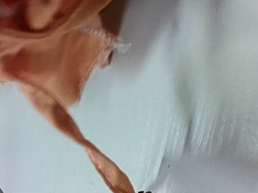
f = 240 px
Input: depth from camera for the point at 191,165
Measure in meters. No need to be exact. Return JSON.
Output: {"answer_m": 0.11}
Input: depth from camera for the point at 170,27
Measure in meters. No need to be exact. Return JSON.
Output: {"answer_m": 0.11}
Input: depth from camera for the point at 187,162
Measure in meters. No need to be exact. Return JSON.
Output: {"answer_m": 0.11}
